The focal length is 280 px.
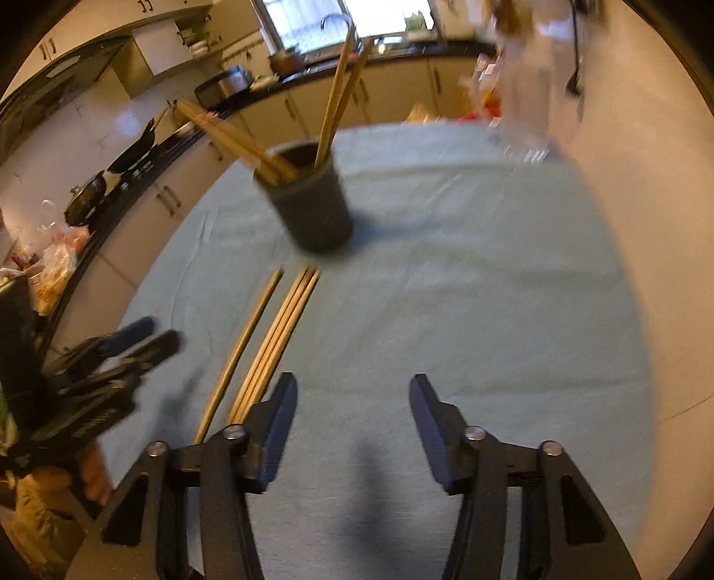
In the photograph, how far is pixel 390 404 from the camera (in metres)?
0.19

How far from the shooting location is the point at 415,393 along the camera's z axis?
0.364 feet

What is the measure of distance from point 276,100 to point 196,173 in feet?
1.96

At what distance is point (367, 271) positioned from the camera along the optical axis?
0.845ft

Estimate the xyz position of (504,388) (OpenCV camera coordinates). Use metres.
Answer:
(0.108, 0.057, 0.166)

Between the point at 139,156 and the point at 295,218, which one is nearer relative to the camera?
the point at 295,218

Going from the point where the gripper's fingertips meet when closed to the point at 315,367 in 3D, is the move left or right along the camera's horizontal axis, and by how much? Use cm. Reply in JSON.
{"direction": "left", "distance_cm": 3.1}

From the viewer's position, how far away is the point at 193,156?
1.01 meters

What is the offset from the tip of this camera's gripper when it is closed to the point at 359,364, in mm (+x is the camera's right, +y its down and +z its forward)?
(4, 7, 80)

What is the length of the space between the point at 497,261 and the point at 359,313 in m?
0.14

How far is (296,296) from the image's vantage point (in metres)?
0.26

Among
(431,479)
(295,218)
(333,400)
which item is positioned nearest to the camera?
(431,479)

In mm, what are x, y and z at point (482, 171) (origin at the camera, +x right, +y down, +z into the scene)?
(171, -180, 299)

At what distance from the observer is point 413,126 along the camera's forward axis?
0.42 meters

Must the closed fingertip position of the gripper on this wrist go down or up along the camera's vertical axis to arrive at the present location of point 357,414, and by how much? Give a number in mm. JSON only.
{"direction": "down", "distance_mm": 40}

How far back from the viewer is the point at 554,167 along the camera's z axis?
10.77 inches

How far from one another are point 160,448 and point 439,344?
0.19 m

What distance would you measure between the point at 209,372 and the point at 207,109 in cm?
173.4

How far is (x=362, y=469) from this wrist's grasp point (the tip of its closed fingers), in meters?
0.08

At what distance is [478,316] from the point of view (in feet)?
0.66

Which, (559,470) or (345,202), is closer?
(559,470)

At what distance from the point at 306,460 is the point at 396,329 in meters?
0.12

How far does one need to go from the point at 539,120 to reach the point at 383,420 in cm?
42.0

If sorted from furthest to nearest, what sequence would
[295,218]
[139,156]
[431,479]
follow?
[139,156] > [295,218] > [431,479]

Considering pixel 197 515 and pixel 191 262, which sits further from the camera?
pixel 191 262

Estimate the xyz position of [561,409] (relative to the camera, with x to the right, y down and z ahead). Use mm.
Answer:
(149, 72, 143)

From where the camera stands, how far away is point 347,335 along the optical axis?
0.23 metres
